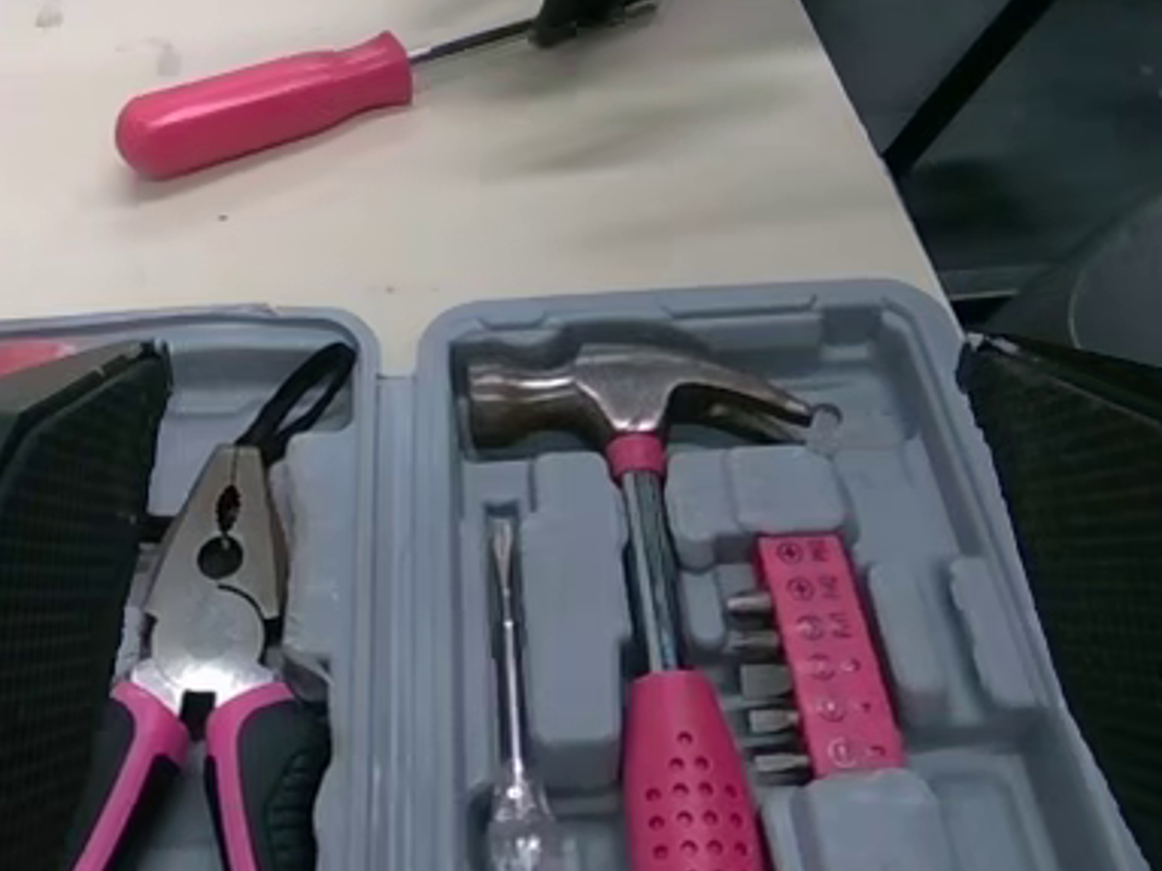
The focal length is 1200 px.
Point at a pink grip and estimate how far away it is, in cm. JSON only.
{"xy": [171, 132], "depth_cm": 32.5}
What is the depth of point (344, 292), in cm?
30.0
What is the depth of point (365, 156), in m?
0.335
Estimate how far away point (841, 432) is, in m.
0.255
